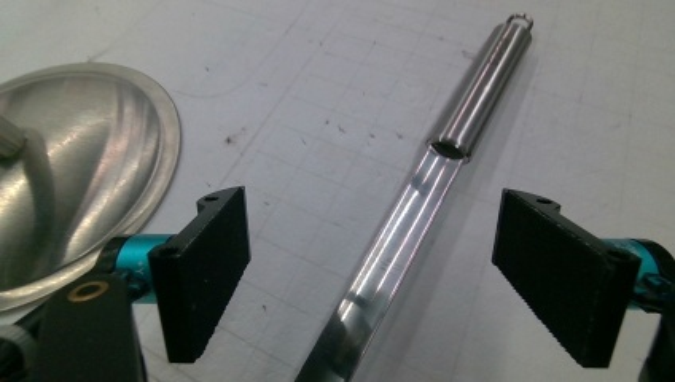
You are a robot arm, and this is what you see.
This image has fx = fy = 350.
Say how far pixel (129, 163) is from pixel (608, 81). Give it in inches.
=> Looks like 10 in.
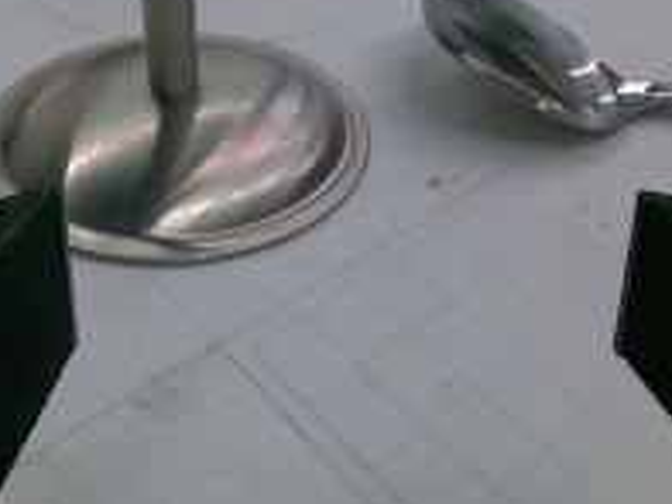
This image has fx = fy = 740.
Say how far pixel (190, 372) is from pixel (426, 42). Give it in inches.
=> Looks like 9 in.
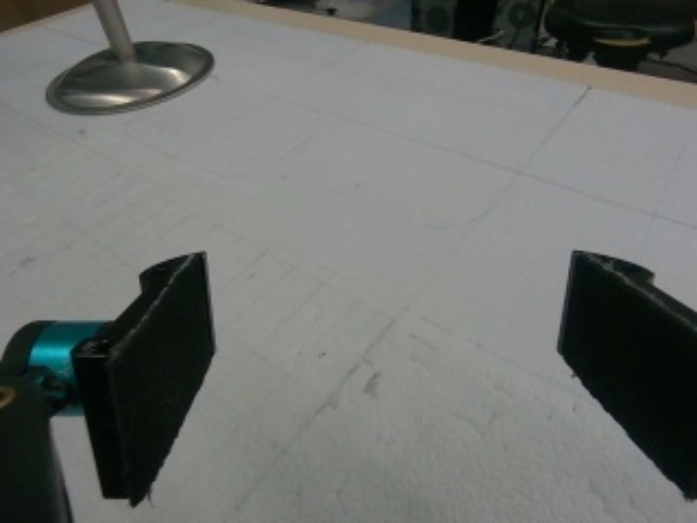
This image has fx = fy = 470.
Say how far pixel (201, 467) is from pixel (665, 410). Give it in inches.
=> Looks like 6 in.
